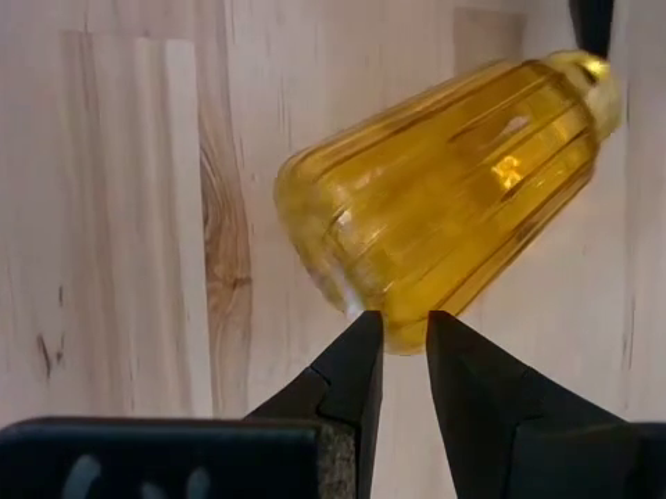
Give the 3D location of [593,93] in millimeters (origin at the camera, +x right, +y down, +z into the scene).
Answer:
(82, -49, 134)

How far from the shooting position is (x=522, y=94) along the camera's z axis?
0.130m

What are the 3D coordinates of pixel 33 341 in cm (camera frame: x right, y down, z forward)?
(-9.6, 3.0, 15.1)

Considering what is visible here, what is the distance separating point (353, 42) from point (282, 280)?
0.090 m

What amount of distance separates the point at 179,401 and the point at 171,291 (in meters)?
0.039

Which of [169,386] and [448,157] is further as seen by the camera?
[169,386]

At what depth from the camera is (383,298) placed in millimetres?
110

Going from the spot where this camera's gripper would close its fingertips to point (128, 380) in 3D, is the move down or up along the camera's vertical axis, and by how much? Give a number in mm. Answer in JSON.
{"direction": "down", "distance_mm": 24}

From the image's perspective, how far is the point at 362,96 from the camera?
165 millimetres

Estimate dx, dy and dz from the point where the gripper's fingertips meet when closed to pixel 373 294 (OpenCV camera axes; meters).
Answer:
(-0.009, -0.009, 0.003)

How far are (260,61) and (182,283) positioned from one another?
8.1 centimetres

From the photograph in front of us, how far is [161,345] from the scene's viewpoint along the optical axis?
158 millimetres

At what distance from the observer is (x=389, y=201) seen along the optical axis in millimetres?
114

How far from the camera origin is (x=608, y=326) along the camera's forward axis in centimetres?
19.2

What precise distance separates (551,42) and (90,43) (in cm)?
17.0

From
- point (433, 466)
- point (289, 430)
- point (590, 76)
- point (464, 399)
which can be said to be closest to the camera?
point (289, 430)

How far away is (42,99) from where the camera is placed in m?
0.148

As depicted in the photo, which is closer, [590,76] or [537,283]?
[590,76]

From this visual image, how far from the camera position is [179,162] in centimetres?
15.6

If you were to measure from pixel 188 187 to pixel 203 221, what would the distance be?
0.012 meters

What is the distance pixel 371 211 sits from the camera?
113mm

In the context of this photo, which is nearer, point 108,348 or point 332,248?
point 332,248

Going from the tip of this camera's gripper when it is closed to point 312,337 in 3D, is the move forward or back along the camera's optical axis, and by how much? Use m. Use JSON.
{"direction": "forward", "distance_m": 0.060}

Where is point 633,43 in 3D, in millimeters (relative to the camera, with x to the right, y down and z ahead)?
(131, -90, 185)

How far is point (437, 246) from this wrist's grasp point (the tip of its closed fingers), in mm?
23

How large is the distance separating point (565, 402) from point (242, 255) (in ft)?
0.398

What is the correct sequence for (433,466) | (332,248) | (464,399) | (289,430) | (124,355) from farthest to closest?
(433,466)
(124,355)
(332,248)
(464,399)
(289,430)
